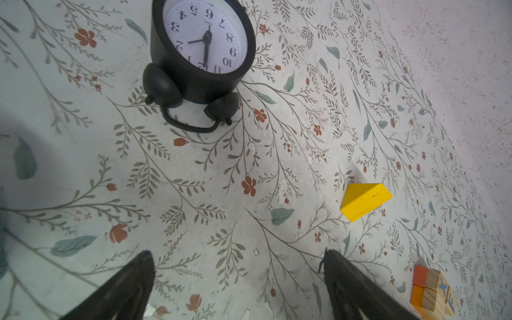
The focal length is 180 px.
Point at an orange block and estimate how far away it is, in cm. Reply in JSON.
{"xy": [420, 270], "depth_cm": 29.7}
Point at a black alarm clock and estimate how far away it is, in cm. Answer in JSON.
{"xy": [203, 39], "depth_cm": 15.4}
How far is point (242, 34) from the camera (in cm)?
16.7
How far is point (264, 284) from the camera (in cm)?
18.0
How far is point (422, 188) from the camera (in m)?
0.351
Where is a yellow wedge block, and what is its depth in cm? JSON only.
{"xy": [365, 196], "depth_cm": 22.9}
